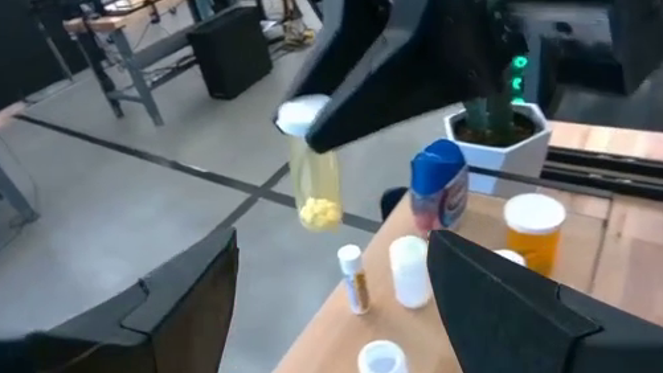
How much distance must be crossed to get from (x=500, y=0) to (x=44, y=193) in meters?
3.191

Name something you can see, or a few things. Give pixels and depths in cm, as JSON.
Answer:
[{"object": "white cap", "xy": [301, 114], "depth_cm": 19.4}, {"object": "shelf", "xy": [645, 279], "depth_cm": 54.2}]

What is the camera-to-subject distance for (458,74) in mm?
181

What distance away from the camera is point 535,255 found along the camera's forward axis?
37.3 cm

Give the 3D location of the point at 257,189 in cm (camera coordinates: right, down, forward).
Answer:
(-40.0, 1.7, 227.8)

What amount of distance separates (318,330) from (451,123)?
38.8 centimetres

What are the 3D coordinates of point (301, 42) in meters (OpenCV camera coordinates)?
(-0.289, -1.337, 3.943)

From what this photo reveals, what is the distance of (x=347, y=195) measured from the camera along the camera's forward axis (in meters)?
2.124

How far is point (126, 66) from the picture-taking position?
2915mm

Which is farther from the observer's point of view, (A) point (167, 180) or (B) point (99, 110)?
(B) point (99, 110)

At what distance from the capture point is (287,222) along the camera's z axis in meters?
2.029

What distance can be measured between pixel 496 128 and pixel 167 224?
1.947 m

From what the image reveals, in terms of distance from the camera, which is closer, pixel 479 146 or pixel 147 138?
pixel 479 146

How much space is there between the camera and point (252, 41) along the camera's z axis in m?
3.280

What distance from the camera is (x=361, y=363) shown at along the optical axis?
29.9 cm

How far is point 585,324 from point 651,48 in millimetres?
150

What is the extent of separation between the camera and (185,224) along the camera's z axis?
7.086 ft
